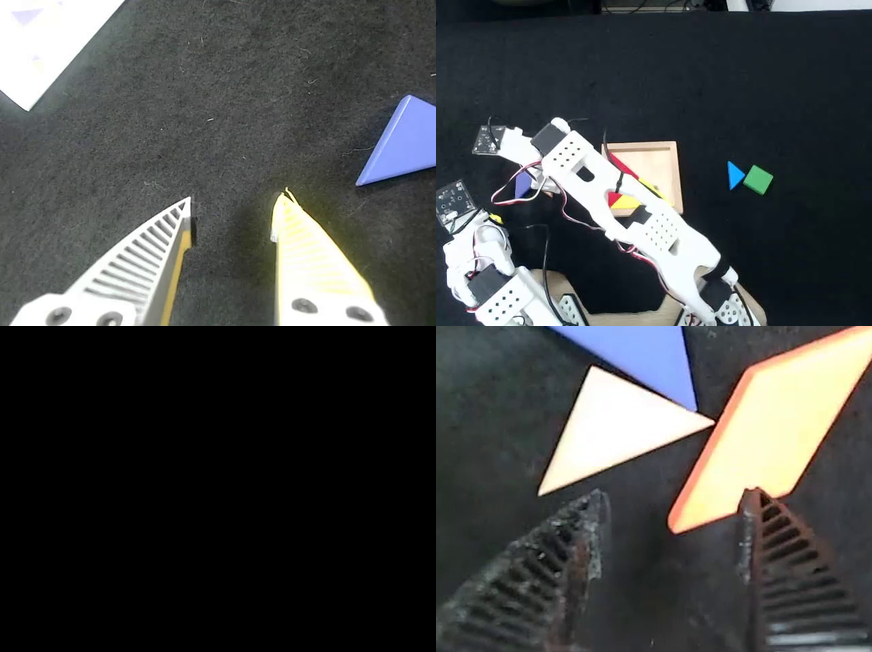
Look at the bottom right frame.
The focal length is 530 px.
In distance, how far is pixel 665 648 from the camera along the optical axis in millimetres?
177

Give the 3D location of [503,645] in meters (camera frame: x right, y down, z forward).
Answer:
(-0.024, 0.025, 0.087)

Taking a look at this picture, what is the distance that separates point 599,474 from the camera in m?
0.150

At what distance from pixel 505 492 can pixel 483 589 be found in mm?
55

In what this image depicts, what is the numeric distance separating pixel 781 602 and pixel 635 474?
6.8 cm

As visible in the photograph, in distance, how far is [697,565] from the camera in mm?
167

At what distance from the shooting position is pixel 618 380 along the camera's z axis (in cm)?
13.7

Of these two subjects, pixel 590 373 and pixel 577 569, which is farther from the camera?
pixel 590 373

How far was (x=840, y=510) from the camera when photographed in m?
0.166

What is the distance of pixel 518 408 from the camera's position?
13.9 centimetres

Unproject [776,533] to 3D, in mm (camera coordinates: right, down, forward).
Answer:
(25, 9, 111)

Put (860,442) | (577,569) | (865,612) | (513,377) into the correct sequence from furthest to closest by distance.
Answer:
1. (860,442)
2. (513,377)
3. (577,569)
4. (865,612)

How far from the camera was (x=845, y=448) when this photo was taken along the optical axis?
157mm

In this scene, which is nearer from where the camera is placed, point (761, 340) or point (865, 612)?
point (865, 612)

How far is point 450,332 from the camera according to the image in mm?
129

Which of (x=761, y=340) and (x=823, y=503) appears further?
(x=823, y=503)

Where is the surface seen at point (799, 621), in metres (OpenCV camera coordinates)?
(0.024, 0.022, 0.091)

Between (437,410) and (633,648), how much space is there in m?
0.096

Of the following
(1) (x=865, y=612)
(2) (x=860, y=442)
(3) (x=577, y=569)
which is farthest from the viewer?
(2) (x=860, y=442)

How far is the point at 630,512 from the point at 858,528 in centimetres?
7.2

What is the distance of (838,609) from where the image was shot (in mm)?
93

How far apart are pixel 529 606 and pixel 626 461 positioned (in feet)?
0.203
